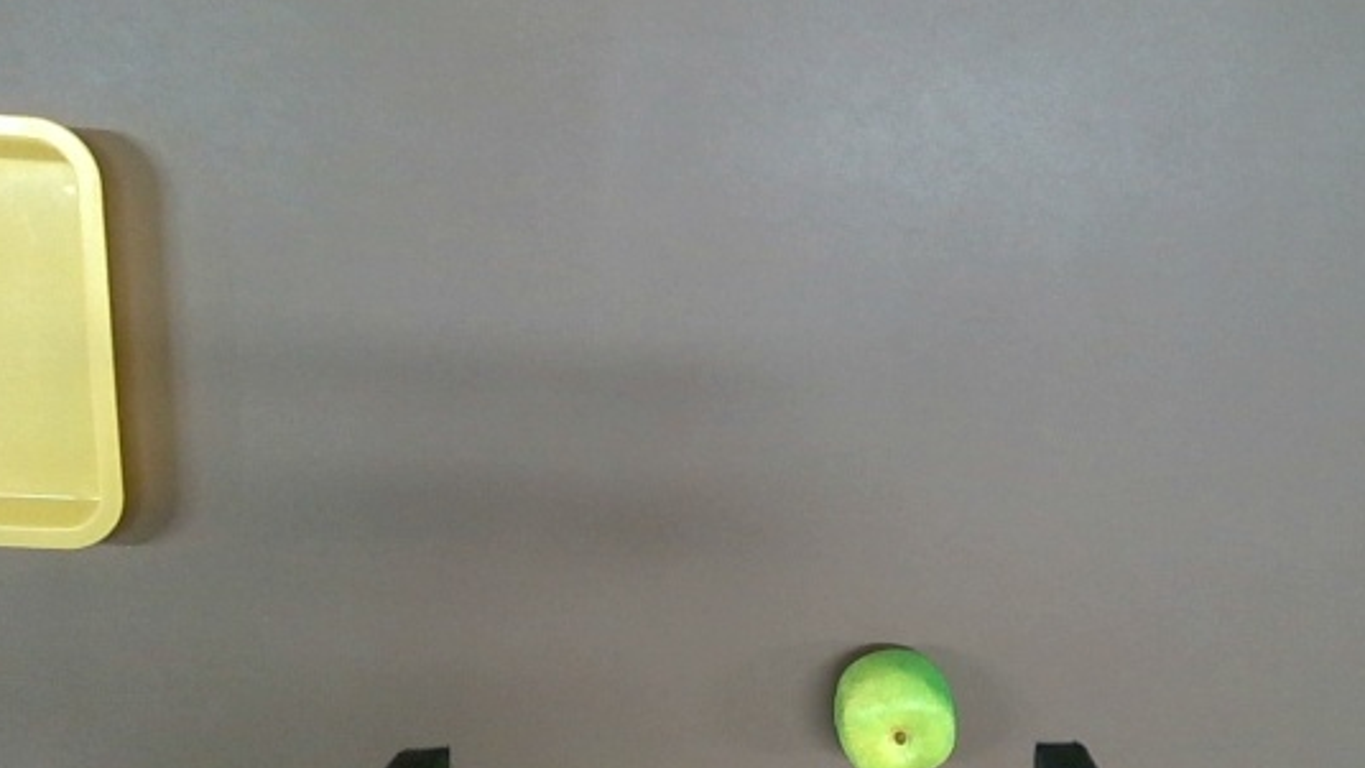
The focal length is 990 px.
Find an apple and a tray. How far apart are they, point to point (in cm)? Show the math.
Apple: at (896, 710), depth ≈ 61.1 cm
Tray: at (44, 338), depth ≈ 62.5 cm
Difference across the image ≈ 59.1 cm
Depth difference = 62.5 − 61.1 = 1.4 cm
Distance = √(difference across the image² + depth difference²) = √(59.1² + 1.4²) = 59.1 cm
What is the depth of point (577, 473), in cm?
65.0
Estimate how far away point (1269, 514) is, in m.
0.66
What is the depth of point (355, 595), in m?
0.66
